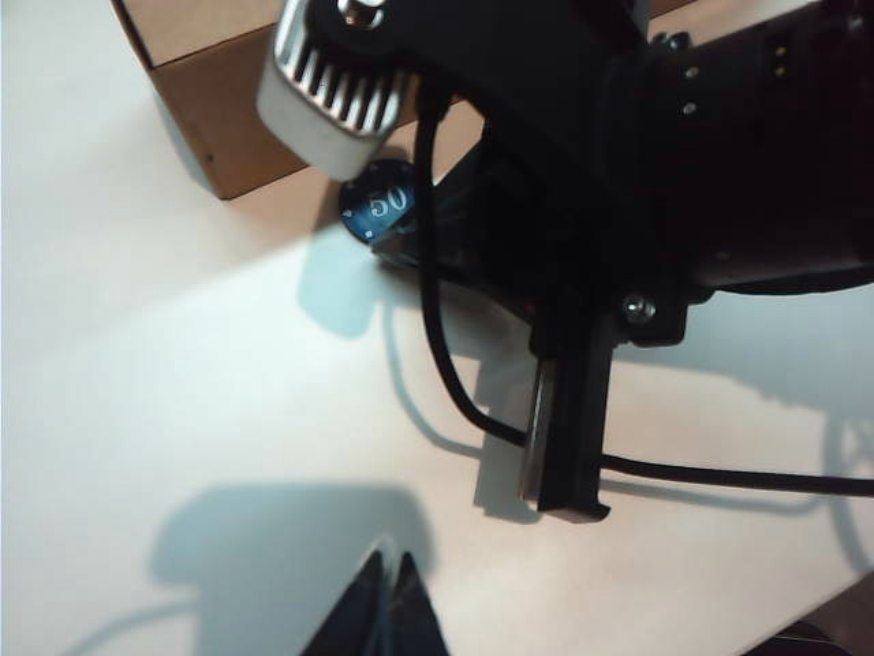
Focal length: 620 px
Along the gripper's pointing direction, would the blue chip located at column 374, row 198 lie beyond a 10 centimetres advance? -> Yes.
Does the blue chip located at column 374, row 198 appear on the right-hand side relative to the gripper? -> No.
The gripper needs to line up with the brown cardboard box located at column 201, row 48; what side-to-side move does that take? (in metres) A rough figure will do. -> 0.06 metres left.
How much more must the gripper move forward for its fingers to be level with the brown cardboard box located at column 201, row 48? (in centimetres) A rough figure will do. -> 13 centimetres.
